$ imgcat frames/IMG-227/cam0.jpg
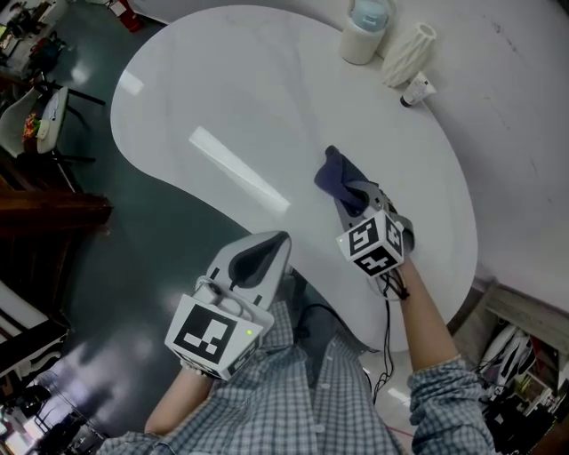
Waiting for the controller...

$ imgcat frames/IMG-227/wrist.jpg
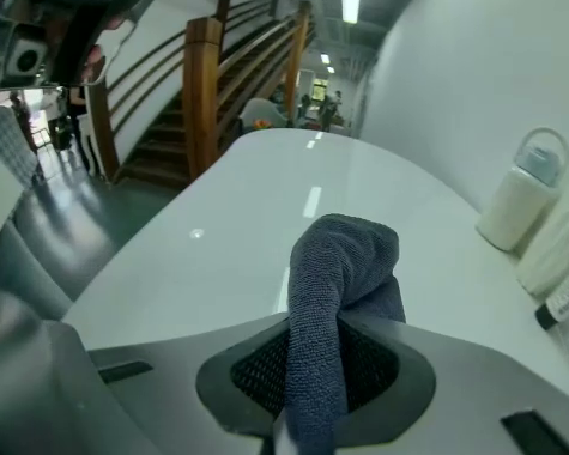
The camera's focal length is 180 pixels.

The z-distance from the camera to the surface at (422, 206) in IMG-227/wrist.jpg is 25.7 centimeters.
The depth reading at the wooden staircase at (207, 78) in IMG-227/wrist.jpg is 89.9 centimeters.
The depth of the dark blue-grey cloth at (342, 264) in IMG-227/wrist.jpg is 9.9 centimeters.
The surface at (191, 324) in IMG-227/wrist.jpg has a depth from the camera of 11.4 centimeters.
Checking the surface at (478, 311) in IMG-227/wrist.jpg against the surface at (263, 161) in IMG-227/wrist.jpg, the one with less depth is the surface at (478, 311) in IMG-227/wrist.jpg.
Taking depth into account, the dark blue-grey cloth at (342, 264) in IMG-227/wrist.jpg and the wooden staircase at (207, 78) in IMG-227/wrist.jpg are 131.6 centimeters apart.
